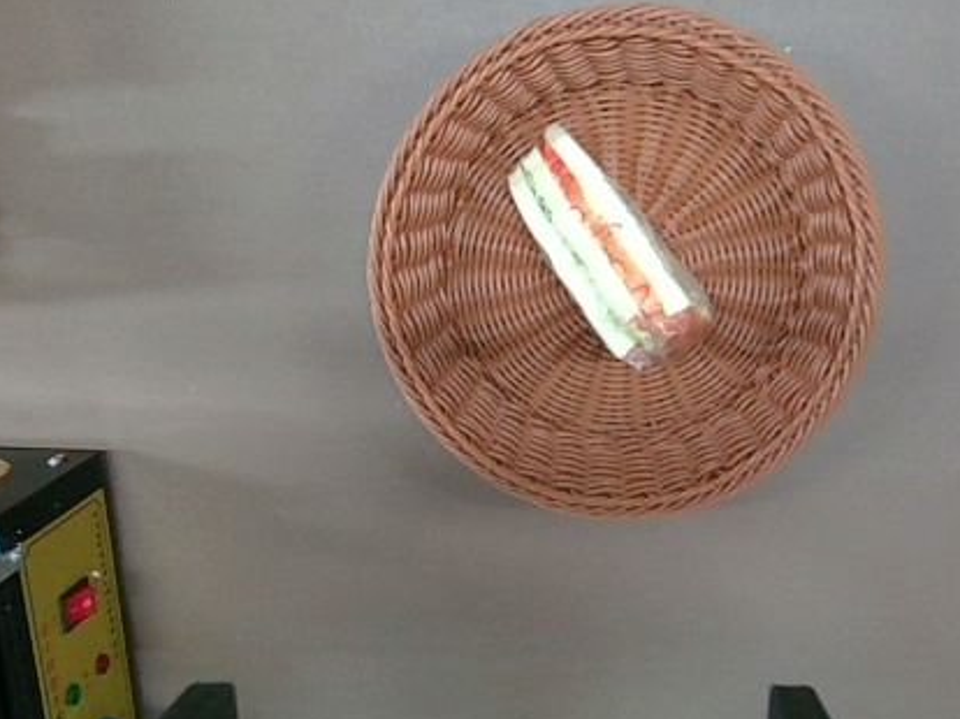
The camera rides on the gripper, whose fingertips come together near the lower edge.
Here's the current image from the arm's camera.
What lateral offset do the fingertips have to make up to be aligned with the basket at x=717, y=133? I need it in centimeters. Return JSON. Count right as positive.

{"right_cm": 9.8}

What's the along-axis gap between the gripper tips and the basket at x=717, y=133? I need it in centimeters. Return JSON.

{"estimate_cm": 40.1}

